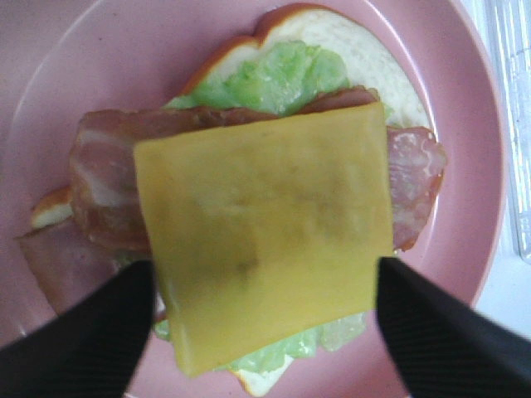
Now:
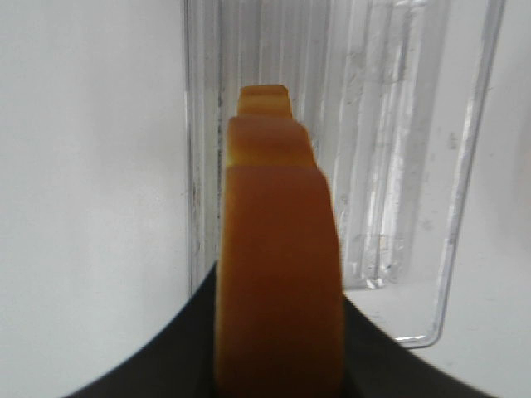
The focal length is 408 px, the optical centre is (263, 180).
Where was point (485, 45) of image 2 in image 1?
out of view
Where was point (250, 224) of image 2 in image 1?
moved
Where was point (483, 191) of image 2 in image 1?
out of view
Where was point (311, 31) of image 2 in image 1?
out of view
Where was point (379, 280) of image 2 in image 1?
out of view
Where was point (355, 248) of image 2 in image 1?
out of view
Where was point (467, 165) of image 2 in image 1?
out of view
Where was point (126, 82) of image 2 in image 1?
out of view
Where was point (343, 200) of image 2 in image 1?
out of view
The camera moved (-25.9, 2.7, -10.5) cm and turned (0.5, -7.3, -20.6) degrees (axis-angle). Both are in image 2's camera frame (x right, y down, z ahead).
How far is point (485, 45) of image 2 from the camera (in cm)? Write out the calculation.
In image 1: out of view, so can't triangulate
Estimated depth: about 23.3 cm
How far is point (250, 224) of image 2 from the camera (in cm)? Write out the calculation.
In image 1: it moved, so can't triangulate
Estimated depth: about 7.0 cm
